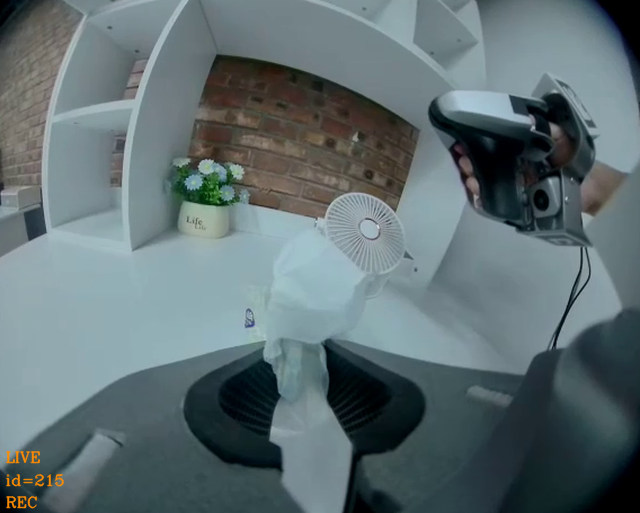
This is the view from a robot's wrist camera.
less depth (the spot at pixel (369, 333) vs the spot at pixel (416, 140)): The spot at pixel (369, 333).
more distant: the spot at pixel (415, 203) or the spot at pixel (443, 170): The spot at pixel (415, 203).
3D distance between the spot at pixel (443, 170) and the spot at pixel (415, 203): 5.5 inches.
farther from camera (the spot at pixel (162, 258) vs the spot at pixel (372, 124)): The spot at pixel (372, 124).
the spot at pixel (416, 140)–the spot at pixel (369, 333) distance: 29.8 inches.
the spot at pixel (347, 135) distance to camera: 20.0 inches.
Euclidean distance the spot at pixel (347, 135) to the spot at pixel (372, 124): 4.4 inches.
